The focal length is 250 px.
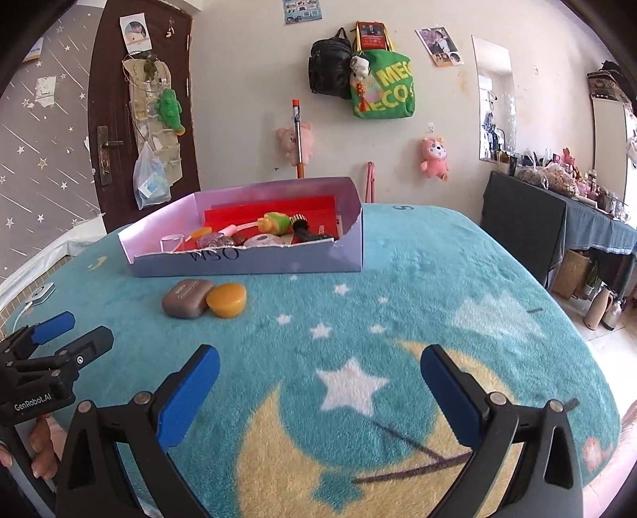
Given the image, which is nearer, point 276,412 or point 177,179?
point 276,412

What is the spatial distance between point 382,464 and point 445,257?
0.243 meters

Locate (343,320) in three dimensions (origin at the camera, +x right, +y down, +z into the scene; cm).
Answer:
(1.9, 3.4, 18.9)

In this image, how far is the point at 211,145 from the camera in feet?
4.005

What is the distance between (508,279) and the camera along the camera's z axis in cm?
21.4

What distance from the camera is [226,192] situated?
41.9cm

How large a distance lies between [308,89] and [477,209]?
1220 mm

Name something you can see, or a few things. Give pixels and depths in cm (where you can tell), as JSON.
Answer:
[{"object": "box", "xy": [247, 261], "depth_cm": 24.4}, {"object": "door", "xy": [114, 79]}, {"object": "case", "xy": [187, 298], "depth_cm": 19.6}]

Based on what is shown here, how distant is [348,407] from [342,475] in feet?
0.136

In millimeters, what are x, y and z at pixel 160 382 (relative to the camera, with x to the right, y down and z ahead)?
(-114, 75, 136)

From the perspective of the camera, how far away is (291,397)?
13.1 cm

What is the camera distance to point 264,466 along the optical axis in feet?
0.305

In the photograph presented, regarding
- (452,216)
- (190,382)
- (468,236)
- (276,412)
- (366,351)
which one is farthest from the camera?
(452,216)

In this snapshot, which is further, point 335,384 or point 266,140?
point 266,140

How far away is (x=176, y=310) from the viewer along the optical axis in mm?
192

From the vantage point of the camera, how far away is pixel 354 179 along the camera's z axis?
1.265m

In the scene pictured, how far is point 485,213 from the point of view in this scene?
1.212 meters

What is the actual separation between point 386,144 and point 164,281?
1265 millimetres
